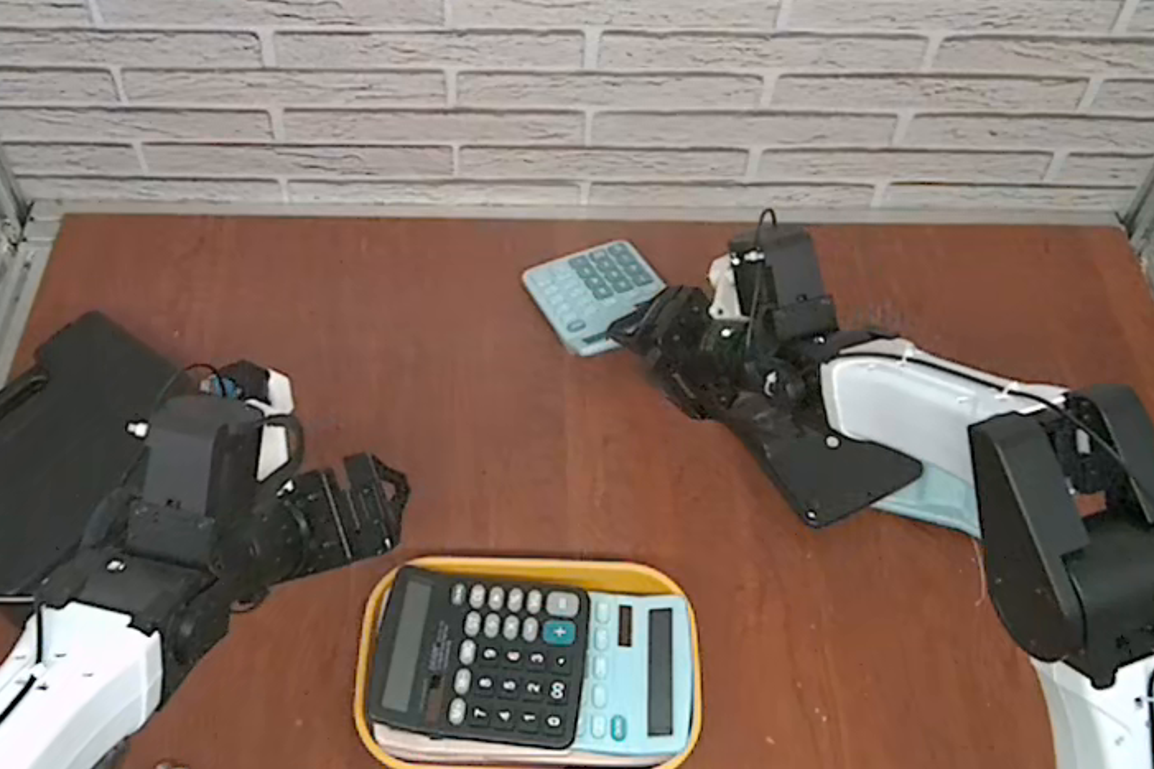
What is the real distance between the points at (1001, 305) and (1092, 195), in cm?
19.8
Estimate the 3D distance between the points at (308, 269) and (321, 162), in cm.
12.1
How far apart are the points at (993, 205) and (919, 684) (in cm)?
56.7
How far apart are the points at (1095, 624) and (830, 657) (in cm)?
36.3
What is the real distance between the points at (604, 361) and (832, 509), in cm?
24.0
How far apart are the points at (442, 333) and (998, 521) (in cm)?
62.0
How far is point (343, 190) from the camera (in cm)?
125.5
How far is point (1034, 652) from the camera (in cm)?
61.6
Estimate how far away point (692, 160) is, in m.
1.223
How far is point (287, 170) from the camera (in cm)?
123.1
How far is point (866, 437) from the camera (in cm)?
77.1
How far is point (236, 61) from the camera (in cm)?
113.1
